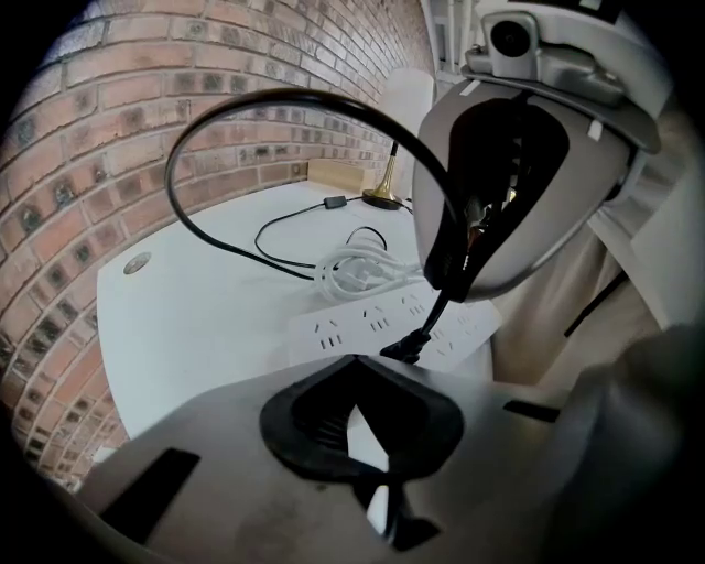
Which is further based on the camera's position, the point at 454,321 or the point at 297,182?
the point at 297,182

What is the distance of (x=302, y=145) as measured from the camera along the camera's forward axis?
0.483 metres

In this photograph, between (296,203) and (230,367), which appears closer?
(230,367)

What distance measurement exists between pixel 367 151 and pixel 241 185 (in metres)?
0.863

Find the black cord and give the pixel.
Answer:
(227, 107)

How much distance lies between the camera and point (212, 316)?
0.453ft

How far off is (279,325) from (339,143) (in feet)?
2.717

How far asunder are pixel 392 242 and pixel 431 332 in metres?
0.209

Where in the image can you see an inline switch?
(334, 203)

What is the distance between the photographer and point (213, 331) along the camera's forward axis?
12.8 cm

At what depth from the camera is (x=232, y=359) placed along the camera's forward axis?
11.5 centimetres

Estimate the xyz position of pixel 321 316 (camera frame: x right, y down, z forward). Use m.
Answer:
(-0.027, 0.034, 0.134)

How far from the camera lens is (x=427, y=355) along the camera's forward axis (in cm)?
12.0

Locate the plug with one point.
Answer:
[402,350]

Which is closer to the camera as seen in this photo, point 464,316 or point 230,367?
point 230,367

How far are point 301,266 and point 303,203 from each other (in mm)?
257

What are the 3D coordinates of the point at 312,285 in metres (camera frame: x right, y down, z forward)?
(-0.049, 0.012, 0.195)

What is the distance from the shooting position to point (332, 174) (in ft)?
1.772

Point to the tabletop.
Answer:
[198, 318]

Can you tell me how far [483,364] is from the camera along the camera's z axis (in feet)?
0.485

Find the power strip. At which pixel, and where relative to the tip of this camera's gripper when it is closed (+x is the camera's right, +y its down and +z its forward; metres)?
(376,326), offset (0.011, -0.011, 0.024)

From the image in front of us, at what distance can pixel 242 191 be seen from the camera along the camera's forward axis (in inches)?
15.07
